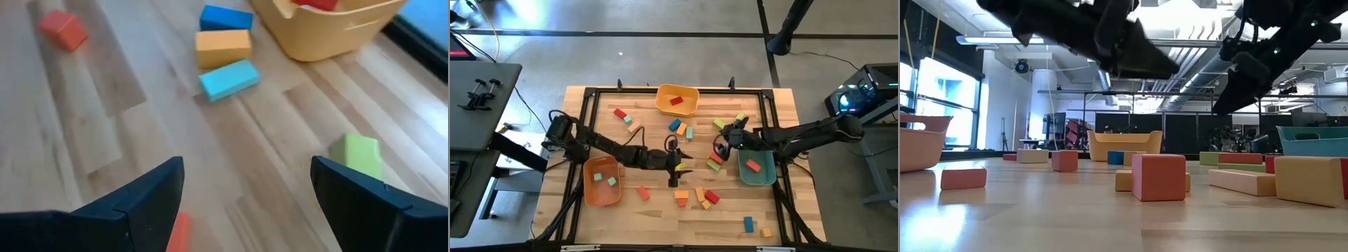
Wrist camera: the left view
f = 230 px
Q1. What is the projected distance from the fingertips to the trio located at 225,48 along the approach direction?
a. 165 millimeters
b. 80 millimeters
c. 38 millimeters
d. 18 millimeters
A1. a

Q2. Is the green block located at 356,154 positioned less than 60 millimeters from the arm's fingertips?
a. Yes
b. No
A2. b

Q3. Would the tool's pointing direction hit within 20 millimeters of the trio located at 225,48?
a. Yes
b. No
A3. b

